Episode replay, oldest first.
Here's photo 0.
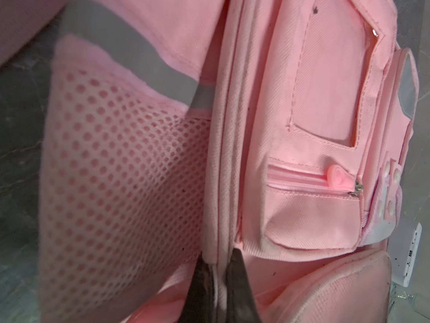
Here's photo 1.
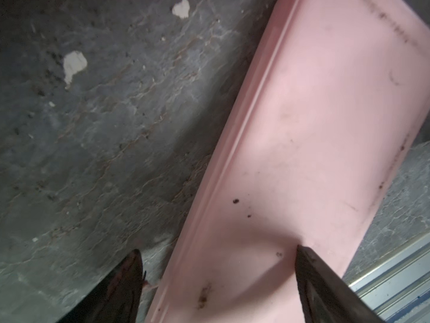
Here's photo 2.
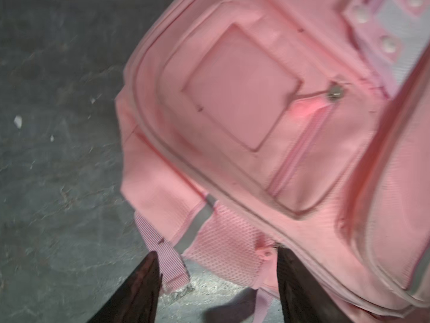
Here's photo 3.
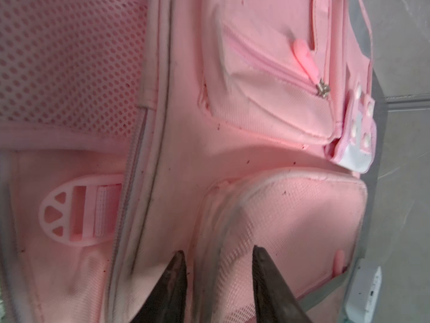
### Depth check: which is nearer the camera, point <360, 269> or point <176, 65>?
point <176, 65>

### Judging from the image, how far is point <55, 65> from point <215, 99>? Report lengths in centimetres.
~6.2 centimeters

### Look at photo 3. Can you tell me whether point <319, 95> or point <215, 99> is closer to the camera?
point <215, 99>

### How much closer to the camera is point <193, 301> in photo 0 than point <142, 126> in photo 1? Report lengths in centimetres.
2.6 centimeters

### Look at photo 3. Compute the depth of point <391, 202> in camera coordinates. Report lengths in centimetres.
~62.4 centimeters

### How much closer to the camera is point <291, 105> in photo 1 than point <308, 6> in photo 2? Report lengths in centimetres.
8.6 centimeters

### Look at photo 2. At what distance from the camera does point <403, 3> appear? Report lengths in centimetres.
~17.0 centimeters

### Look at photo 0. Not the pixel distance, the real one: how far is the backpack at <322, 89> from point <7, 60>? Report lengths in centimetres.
~15.7 centimeters

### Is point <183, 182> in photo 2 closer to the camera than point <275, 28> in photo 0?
no

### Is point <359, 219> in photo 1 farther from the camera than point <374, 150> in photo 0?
no

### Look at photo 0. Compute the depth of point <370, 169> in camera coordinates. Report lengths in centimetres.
~17.5 centimeters

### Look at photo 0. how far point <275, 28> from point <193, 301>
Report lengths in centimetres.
~10.8 centimeters

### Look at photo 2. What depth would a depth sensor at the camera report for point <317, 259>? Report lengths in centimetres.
~17.5 centimeters

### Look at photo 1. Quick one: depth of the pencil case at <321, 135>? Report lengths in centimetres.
~8.1 centimeters

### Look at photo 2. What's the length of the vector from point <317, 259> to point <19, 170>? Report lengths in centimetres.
~29.8 centimeters

